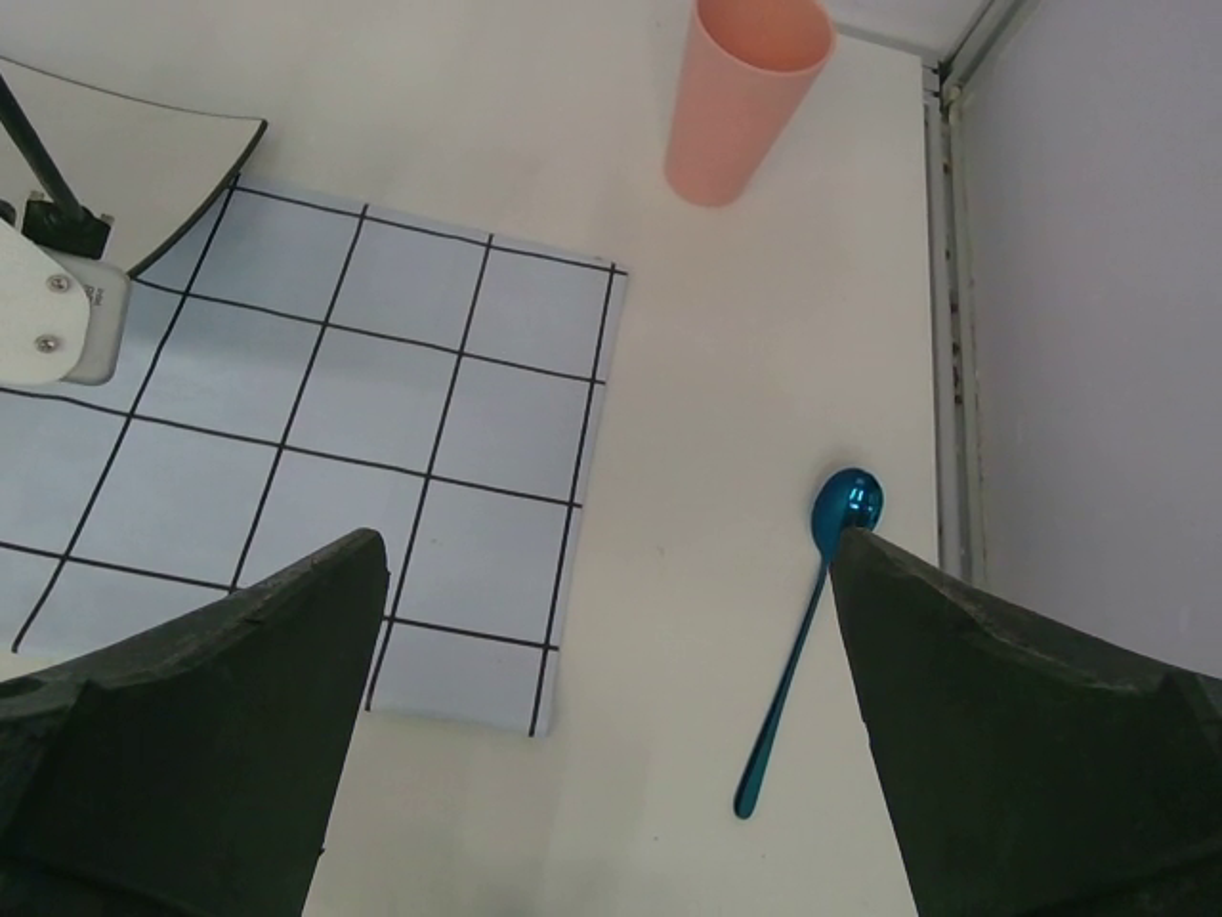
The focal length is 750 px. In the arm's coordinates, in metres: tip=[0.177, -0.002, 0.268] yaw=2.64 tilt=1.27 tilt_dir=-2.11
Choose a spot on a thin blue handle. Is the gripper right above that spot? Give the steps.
Thin blue handle: pixel (757, 765)
Where the gripper would land: (539, 671)
Gap right in the image: about 0.117 m
Gap up in the image: about -0.047 m
Image right, in the arm's axes = (cos(yaw), sin(yaw)) = (cos(2.64), sin(2.64)) = (-0.877, 0.481)
Image up, in the arm's axes = (-sin(yaw), cos(yaw)) = (-0.481, -0.877)
Move = gap right * image right + gap up * image up = 0.117 * (-0.877, 0.481) + (-0.047) * (-0.481, -0.877) = (-0.080, 0.097) m
Goal = tip + move = (0.177, -0.002) + (-0.080, 0.097) = (0.097, 0.095) m
Distance to move = sqrt((-0.080)^2 + 0.097^2) = 0.126 m
Lined up (within 0.02 m)? 0.126 >= 0.02, so no
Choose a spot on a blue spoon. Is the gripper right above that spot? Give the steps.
Blue spoon: pixel (850, 497)
Where the gripper would land: (539, 671)
Gap right in the image: about 0.176 m
Gap up in the image: about 0.098 m
Image right, in the arm's axes = (cos(yaw), sin(yaw)) = (cos(2.64), sin(2.64)) = (-0.877, 0.481)
Image up, in the arm's axes = (-sin(yaw), cos(yaw)) = (-0.481, -0.877)
Move = gap right * image right + gap up * image up = 0.176 * (-0.877, 0.481) + 0.098 * (-0.481, -0.877) = (-0.201, -0.001) m
Goal = tip + move = (0.177, -0.002) + (-0.201, -0.001) = (-0.024, -0.003) m
Distance to move = sqrt((-0.201)^2 + (-0.001)^2) = 0.201 m
Lined up (within 0.02 m)? 0.201 >= 0.02, so no
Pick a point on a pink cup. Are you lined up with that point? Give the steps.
Pink cup: pixel (722, 128)
Where the gripper would land: (539, 671)
Gap right in the image: about 0.099 m
Gap up in the image: about 0.323 m
Image right, in the arm's axes = (cos(yaw), sin(yaw)) = (cos(2.64), sin(2.64)) = (-0.877, 0.481)
Image up, in the arm's axes = (-sin(yaw), cos(yaw)) = (-0.481, -0.877)
Move = gap right * image right + gap up * image up = 0.099 * (-0.877, 0.481) + 0.323 * (-0.481, -0.877) = (-0.242, -0.236) m
Goal = tip + move = (0.177, -0.002) + (-0.242, -0.236) = (-0.065, -0.238) m
Distance to move = sqrt((-0.242)^2 + (-0.236)^2) = 0.338 m
Lined up (within 0.02 m)? 0.338 >= 0.02, so no
